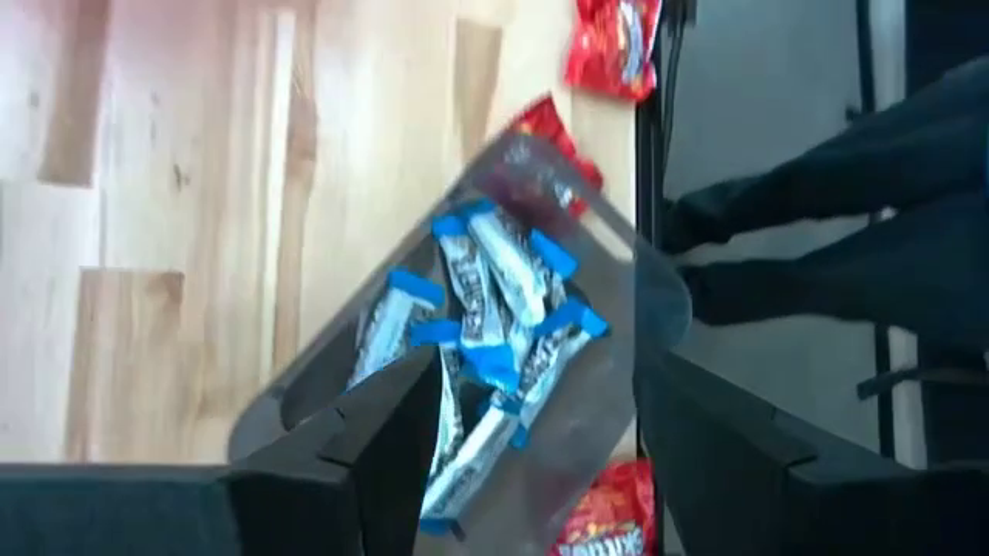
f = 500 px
Relative to my fingers, the shiny red candy packet @ (609, 67) is on my right.
Along the gripper's pointing direction, the shiny red candy packet @ (609, 67) lies ahead of the fingertips by 271 millimetres.
